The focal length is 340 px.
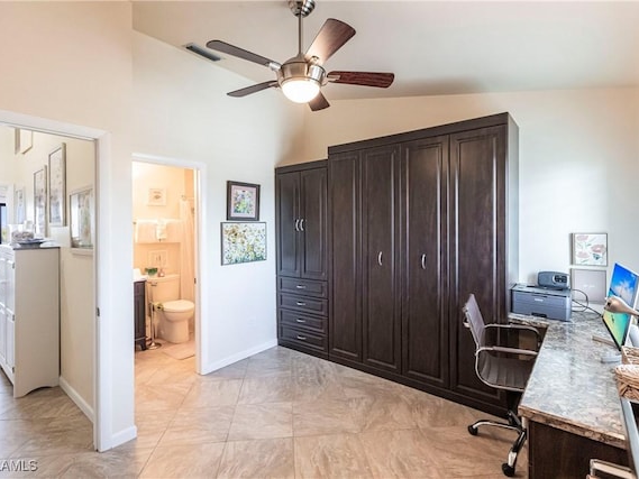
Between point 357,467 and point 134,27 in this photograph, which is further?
point 134,27

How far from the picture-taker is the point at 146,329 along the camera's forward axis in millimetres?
4387

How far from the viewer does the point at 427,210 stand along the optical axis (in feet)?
9.80

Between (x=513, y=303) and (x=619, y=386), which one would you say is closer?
(x=619, y=386)

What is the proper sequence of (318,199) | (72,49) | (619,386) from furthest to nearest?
(318,199)
(72,49)
(619,386)

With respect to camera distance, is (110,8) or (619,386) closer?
(619,386)

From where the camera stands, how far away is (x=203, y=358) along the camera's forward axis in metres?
3.47

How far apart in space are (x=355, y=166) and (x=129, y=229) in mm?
2146

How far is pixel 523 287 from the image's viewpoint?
2.79 m

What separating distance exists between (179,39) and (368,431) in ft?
11.6

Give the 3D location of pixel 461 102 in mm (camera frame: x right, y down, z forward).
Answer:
(1398, -1354, 3323)

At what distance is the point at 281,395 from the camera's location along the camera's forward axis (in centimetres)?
302

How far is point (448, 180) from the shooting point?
286 centimetres

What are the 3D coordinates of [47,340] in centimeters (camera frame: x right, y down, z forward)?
(-257, 95, 317)

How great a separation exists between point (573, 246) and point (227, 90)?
144 inches

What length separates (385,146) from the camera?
324 cm

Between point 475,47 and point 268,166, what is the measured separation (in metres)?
2.55

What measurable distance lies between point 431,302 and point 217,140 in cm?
271

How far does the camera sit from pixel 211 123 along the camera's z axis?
353 cm

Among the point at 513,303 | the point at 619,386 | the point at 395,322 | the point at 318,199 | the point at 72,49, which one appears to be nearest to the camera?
the point at 619,386

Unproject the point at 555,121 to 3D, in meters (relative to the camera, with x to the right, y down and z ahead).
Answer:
(2.03, -1.01, 2.89)

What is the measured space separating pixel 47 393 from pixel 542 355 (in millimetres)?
4017

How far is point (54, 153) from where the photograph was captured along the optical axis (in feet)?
11.3
